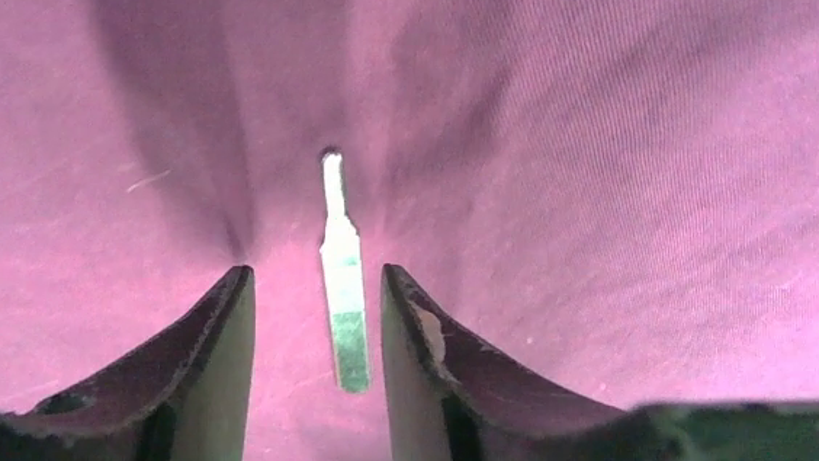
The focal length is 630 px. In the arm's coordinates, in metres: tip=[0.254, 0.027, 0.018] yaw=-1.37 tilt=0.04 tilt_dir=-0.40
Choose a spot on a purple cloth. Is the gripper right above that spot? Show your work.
Purple cloth: pixel (45, 47)
Going straight down, the gripper lands at: (314, 242)
Error right in the image ≈ -0.046 m
Error up in the image ≈ 0.060 m
Image right, in the arm's axes = (cos(yaw), sin(yaw)) = (cos(-1.37), sin(-1.37)) = (0.199, -0.980)
Image up, in the arm's axes = (-sin(yaw), cos(yaw)) = (0.980, 0.199)
Move = error right × image right + error up × image up = -0.046 × (0.199, -0.980) + 0.060 × (0.980, 0.199) = (0.050, 0.057) m
Goal = tip + move = (0.254, 0.027) + (0.050, 0.057) = (0.304, 0.084) m
Distance to move = √(0.050² + 0.057²) = 0.076 m
Lined up (within 0.02 m)? 0.076 ≥ 0.02, so no
